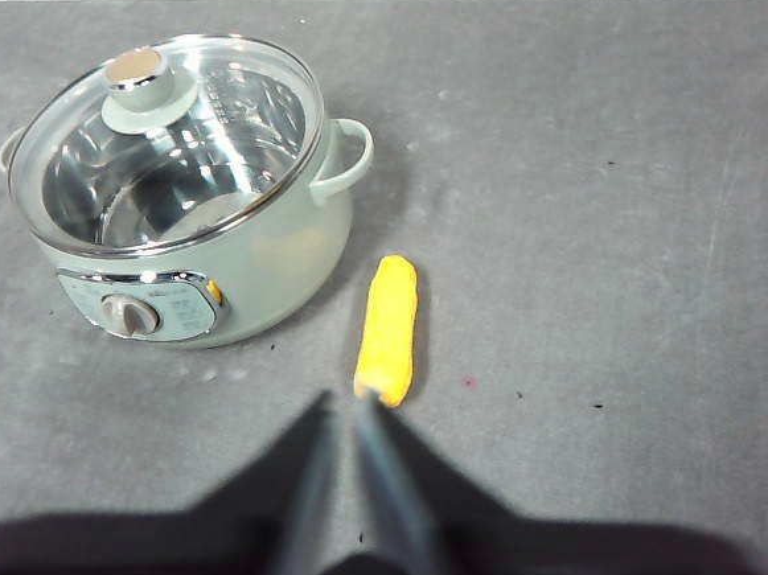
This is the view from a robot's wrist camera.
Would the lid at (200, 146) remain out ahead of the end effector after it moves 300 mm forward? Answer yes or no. yes
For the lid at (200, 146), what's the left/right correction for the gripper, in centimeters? 13.7 cm to the left, more or less.
